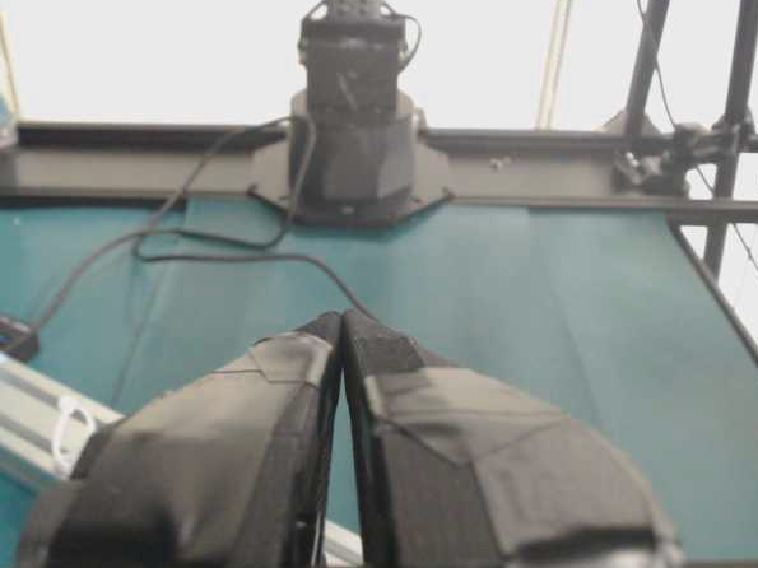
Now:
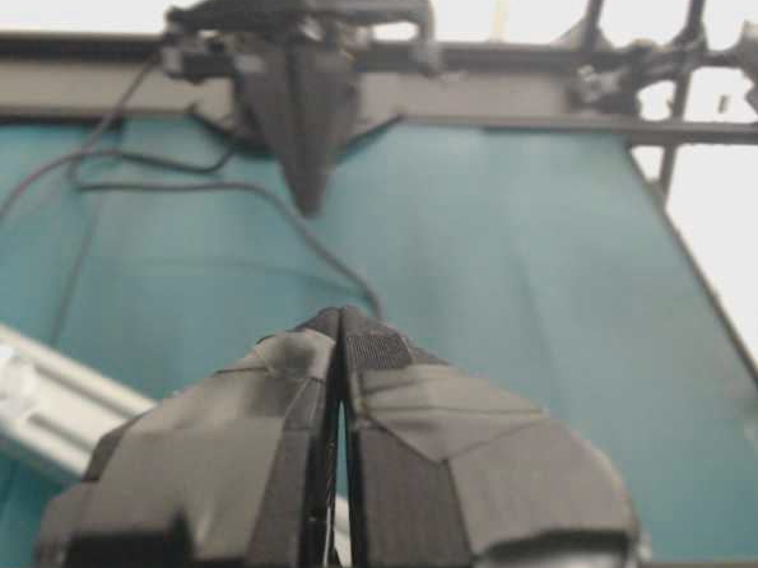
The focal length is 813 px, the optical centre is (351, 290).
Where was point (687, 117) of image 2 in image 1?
[732, 198]
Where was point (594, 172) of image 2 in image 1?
[642, 248]
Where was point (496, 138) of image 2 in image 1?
[543, 217]
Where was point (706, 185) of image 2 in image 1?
[756, 260]
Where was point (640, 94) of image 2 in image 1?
[686, 176]
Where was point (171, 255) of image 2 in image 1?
[227, 323]
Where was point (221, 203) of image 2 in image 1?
[276, 276]
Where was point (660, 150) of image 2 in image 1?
[706, 230]
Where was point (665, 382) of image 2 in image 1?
[722, 449]
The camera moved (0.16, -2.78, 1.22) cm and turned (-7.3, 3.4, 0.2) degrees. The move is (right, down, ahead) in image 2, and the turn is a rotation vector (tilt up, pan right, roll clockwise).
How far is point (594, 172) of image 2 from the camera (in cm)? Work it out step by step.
Match in image 1: (642, 248)
Lens distortion: small
Corrected for the turn = (642, 248) rotated by (7.3, -3.4, -0.2) degrees = (592, 144)
Disparity in y = 144 - 172 = -28 px
Pixels from centre = 144 - 290 = -146 px
Depth = (focal length · move down - pixels from centre · move ahead) / disparity = (813 · (-2.78) - (-146) · 1.22) / (-28) = (-2260.14 - (-178.12)) / (-28) = -2082.02 / (-28) = 74.4 cm
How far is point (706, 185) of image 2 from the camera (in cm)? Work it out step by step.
Match in image 1: (756, 260)
Lens distortion: small
Corrected for the turn = (756, 260) rotated by (7.3, -3.4, -0.2) degrees = (702, 156)
Disparity in y = 156 - 185 = -29 px
Pixels from centre = 156 - 290 = -134 px
Depth = (focal length · move down - pixels from centre · move ahead) / disparity = (813 · (-2.78) - (-134) · 1.22) / (-29) = (-2260.14 - (-163.48)) / (-29) = -2096.66 / (-29) = 72.3 cm
